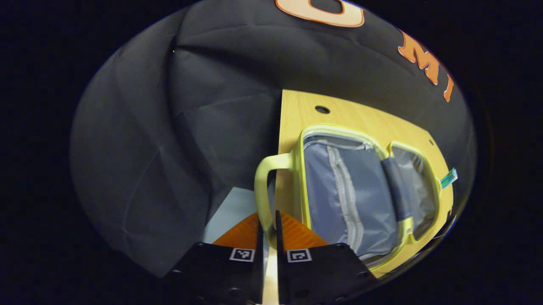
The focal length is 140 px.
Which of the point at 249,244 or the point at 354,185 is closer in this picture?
the point at 249,244

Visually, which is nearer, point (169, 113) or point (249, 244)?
point (249, 244)

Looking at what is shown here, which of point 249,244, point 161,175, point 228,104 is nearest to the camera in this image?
point 249,244

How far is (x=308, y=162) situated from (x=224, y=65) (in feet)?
1.514

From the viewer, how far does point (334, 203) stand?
0.176 meters

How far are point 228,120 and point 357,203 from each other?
509 mm

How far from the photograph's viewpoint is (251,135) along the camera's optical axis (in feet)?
1.859

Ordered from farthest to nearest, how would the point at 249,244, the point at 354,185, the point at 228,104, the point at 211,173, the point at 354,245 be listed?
the point at 211,173 > the point at 228,104 > the point at 354,185 > the point at 354,245 > the point at 249,244

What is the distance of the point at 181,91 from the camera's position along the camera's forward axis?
35.4 cm

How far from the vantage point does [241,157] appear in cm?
64.2

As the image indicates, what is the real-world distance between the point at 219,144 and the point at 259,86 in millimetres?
323

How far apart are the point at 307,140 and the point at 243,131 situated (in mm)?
370

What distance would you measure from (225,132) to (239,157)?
168mm

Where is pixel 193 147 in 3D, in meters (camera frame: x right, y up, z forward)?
(-0.326, 0.036, 0.503)

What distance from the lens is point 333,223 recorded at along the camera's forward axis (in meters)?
0.152

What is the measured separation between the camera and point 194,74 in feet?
1.109

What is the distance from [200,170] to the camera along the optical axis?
1.915 feet

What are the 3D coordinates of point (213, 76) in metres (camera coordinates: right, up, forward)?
(-0.203, 0.315, 0.374)

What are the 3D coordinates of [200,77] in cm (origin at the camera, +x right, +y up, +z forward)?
(-24.7, 31.1, 35.5)

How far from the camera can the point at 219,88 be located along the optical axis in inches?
16.07

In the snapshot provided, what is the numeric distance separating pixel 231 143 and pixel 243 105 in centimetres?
19.7

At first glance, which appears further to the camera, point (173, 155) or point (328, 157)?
point (173, 155)

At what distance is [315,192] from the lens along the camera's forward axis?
183mm
